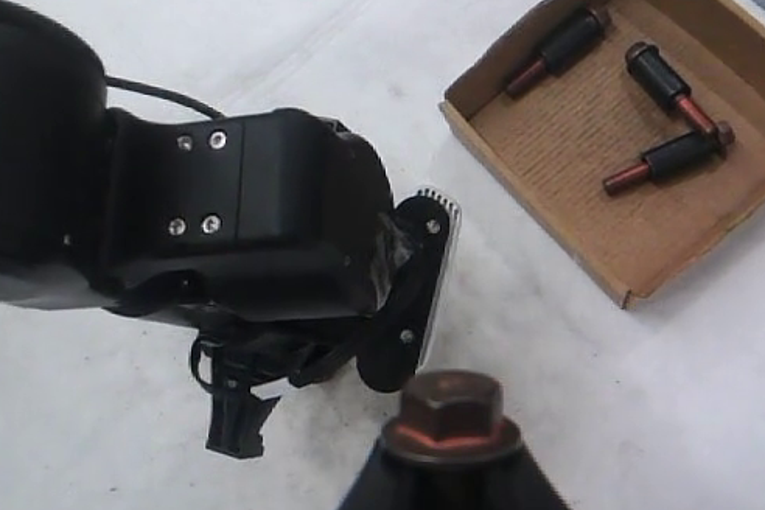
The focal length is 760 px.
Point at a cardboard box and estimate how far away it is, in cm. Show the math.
Position in the image: (551, 142)
Edges: (535, 215), (746, 12)
Size in pixels = sqrt((746 - 535)**2 + (215 - 12)**2) = 293 px
True size ~ 15.8 cm
Distance = focal length * true size / size in pixels = 760 * 15.8 / 293 = 41.0 cm
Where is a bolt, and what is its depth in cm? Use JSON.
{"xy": [212, 223], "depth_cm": 21.9}
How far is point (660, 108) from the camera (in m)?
0.44
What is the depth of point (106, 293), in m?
0.23
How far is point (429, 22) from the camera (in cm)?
48.3
